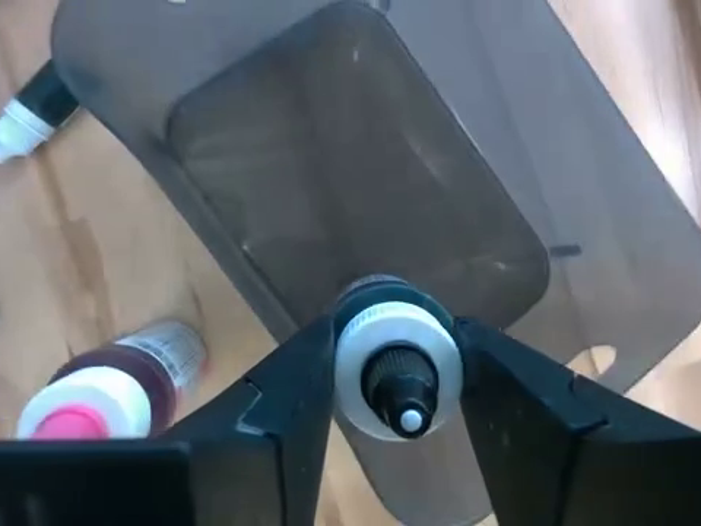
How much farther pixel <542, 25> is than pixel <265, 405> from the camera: 17.5cm.
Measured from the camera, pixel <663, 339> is 24.5cm away.
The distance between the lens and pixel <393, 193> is 22.5cm.
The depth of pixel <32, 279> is 20.0cm.
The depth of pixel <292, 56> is 21.9cm.
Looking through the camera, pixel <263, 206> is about 21.5cm away.
